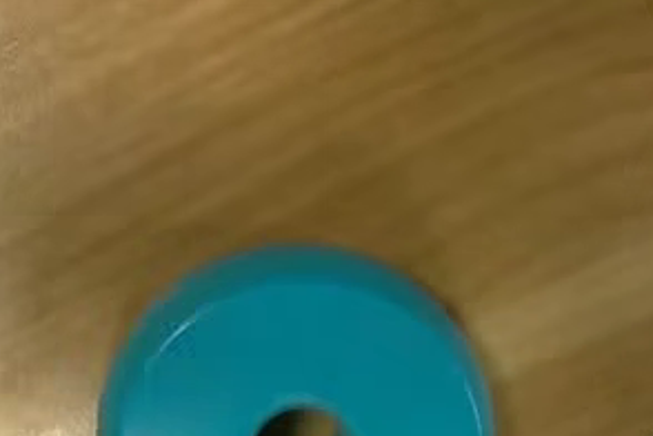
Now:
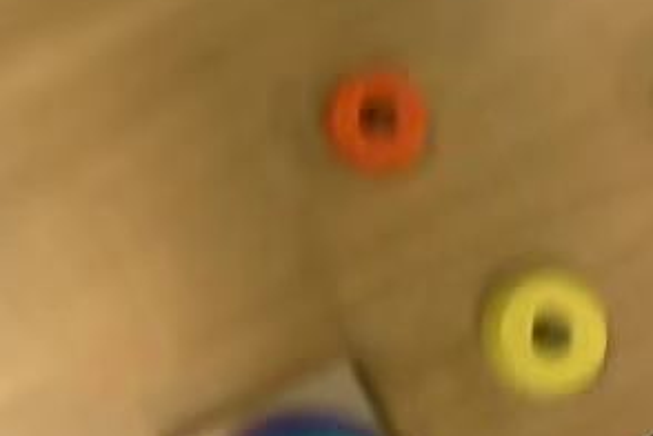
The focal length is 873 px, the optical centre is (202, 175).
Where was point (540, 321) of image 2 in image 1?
out of view
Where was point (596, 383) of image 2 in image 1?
out of view
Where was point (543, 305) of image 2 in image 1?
out of view
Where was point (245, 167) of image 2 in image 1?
out of view
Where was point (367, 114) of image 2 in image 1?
out of view
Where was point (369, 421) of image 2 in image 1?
out of view
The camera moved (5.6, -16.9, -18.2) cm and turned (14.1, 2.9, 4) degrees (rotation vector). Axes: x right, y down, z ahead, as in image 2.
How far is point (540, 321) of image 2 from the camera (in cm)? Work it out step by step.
Same point in image 1: out of view, so can't triangulate
Depth by eye ≈ 35.1 cm
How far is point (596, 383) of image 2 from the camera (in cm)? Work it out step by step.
Same point in image 1: out of view, so can't triangulate
Depth by eye ≈ 35.8 cm
